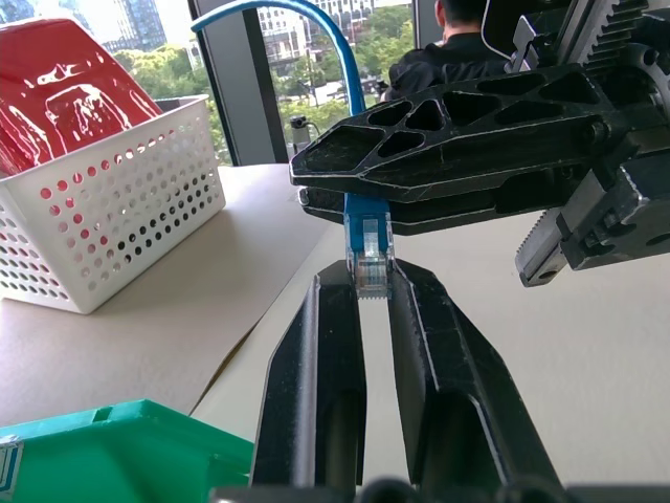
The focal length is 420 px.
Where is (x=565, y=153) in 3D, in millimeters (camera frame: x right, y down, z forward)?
(53, -23, 94)

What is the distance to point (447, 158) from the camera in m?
0.091

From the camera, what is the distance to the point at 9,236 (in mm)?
307

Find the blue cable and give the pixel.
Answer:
(367, 225)

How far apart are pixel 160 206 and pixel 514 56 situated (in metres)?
0.348

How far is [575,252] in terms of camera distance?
0.105 metres

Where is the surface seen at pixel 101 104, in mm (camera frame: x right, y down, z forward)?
(-223, -142, 388)

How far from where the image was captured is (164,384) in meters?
0.264

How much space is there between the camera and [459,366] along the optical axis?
62 millimetres

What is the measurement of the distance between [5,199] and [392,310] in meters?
0.311

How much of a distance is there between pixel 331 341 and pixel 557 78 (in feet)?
0.274

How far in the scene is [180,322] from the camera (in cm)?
31.9

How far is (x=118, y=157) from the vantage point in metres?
0.348

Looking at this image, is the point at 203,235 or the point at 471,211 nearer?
the point at 471,211

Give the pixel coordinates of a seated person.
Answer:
(460,48)

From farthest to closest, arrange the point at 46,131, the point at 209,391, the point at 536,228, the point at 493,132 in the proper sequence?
the point at 46,131
the point at 209,391
the point at 536,228
the point at 493,132

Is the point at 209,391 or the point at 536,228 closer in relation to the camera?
the point at 536,228

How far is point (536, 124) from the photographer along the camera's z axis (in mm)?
89

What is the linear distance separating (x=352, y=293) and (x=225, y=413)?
195 mm
